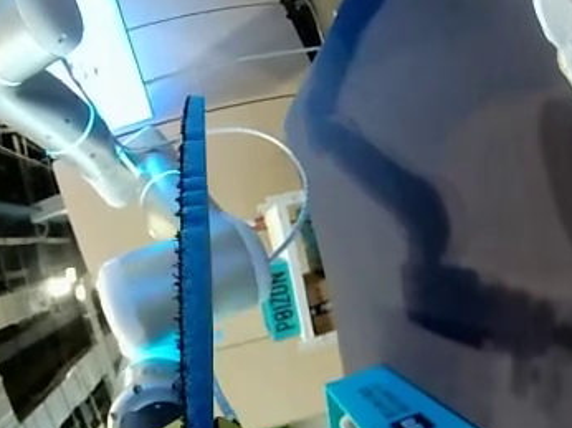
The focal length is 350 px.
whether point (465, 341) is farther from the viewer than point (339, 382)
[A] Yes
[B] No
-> B
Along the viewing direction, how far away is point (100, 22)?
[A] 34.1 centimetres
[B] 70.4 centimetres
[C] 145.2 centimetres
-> C
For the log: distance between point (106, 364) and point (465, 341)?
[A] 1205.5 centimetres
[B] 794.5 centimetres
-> B
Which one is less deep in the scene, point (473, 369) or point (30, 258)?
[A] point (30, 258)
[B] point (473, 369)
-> B
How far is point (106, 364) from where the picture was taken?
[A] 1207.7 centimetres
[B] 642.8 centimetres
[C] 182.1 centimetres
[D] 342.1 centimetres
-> B
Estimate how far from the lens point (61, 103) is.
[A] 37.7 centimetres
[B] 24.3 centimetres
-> A
